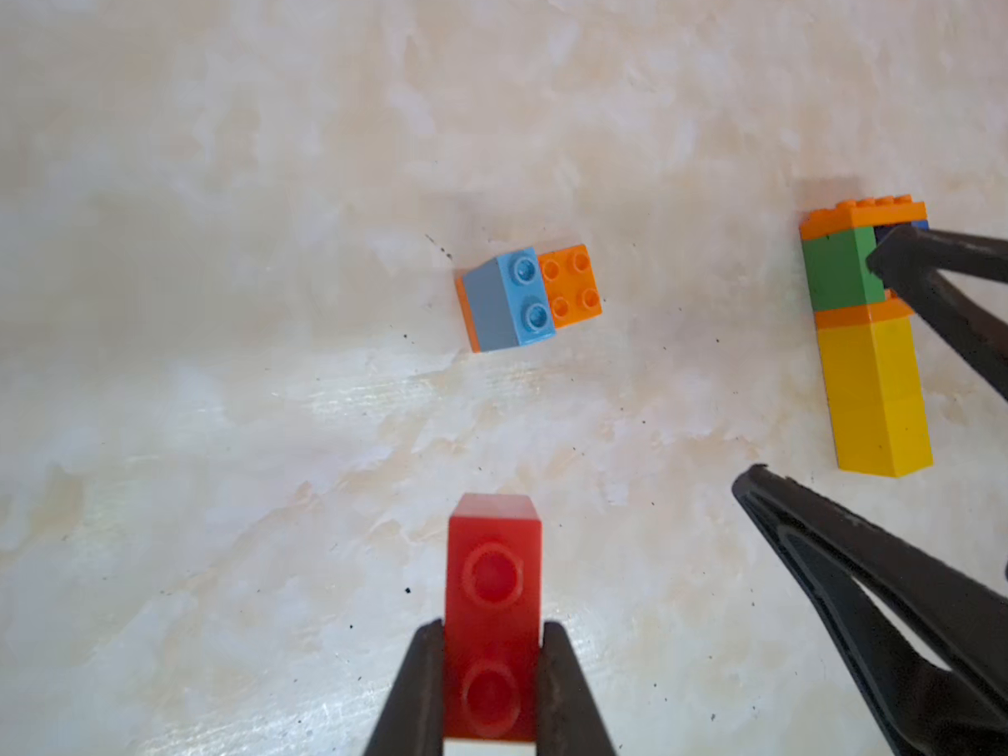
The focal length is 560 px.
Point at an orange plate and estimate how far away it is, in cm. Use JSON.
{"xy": [573, 281], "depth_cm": 23.7}
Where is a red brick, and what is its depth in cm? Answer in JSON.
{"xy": [492, 567], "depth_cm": 8.7}
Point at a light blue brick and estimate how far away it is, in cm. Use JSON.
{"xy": [517, 295], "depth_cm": 20.1}
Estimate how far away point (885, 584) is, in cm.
11.7
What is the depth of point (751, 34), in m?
0.325
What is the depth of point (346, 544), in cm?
21.8
